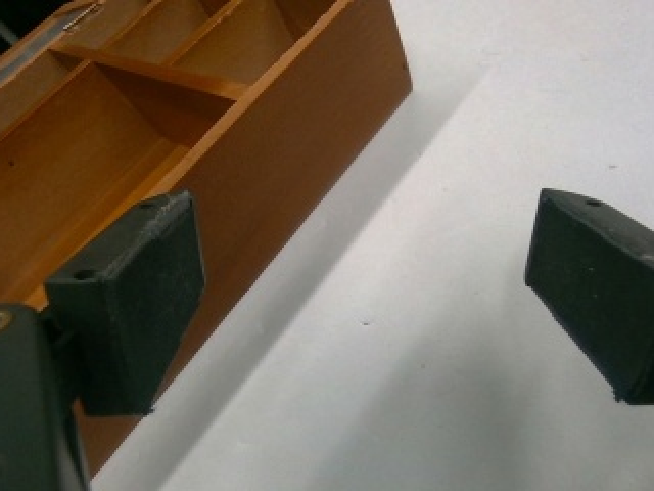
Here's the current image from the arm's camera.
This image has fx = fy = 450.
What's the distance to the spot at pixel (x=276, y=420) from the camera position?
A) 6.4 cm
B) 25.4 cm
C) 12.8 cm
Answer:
C) 12.8 cm
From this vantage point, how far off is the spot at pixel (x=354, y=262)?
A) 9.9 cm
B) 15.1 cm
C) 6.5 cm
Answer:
B) 15.1 cm
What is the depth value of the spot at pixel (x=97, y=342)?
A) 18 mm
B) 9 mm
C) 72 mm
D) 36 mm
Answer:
C) 72 mm
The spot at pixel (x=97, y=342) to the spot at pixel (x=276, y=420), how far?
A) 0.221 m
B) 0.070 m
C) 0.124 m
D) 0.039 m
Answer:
B) 0.070 m
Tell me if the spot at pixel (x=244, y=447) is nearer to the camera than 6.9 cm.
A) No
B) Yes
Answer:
A) No
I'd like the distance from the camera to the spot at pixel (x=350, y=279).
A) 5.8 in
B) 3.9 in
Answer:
A) 5.8 in
